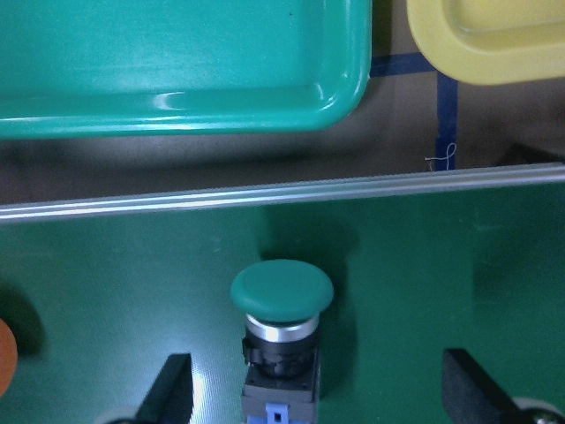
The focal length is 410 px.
Input: Give me a length estimate for the green button. Report lengths in metres.
Output: 0.040 m
Input: Need depth of the green button from the camera. Report lengths in metres.
Output: 0.158 m
